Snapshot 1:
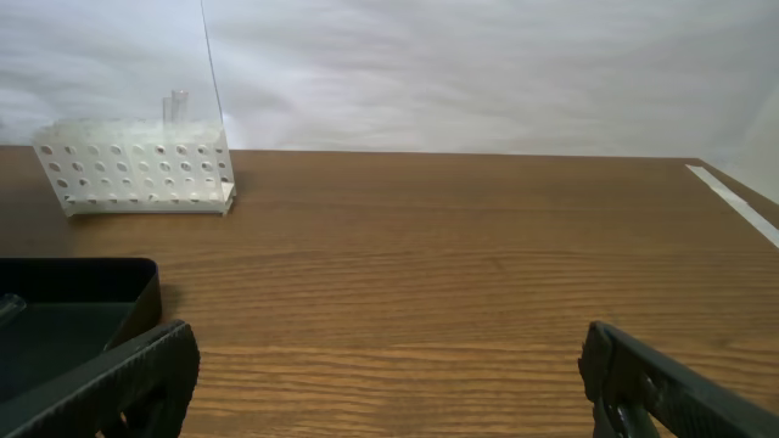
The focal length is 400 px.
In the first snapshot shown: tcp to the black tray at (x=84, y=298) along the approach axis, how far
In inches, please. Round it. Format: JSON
{"result_in": 7}

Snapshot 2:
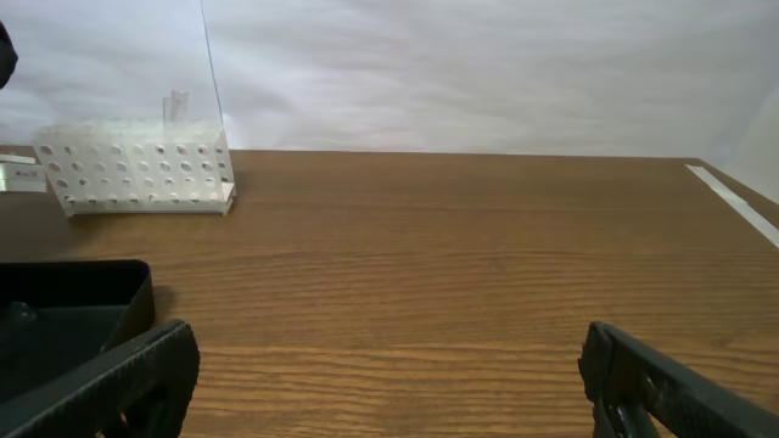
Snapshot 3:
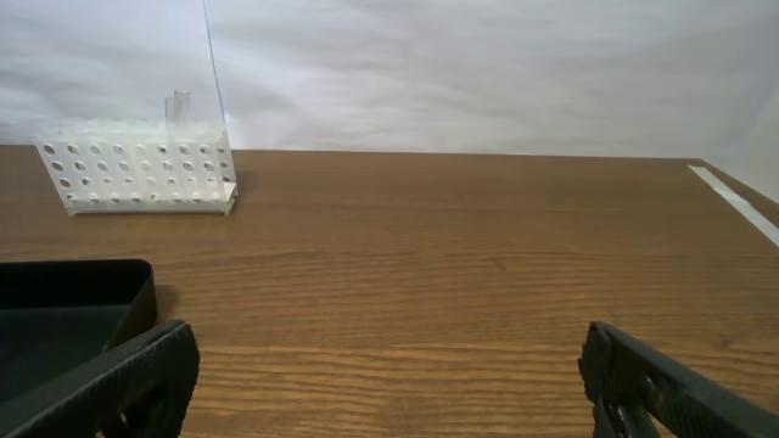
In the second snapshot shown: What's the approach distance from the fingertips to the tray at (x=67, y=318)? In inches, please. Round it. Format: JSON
{"result_in": 7}

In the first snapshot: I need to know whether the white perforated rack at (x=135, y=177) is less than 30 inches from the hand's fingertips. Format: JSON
{"result": true}

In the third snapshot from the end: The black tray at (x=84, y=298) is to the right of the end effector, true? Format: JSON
{"result": false}

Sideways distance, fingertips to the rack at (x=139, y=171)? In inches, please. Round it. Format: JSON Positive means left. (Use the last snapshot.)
{"left_in": 11}

